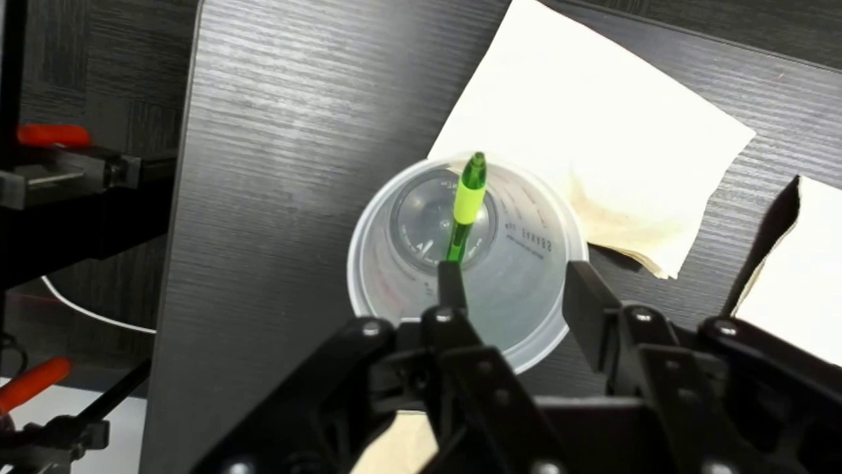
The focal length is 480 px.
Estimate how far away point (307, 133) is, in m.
0.277
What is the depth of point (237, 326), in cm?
29.7
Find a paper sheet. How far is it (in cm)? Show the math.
Pixel: (568, 107)
Endpoints: (474, 74), (706, 201)
Size in pixels = sqrt((706 - 474)^2 + (201 - 74)^2) = 264 px
Physical size: about 15.9 cm
Depth = focal length * physical size / size in pixels = 480 * 15.9 / 264 = 28.9 cm
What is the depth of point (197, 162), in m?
0.277
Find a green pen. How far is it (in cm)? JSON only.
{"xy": [471, 180], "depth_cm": 17.5}
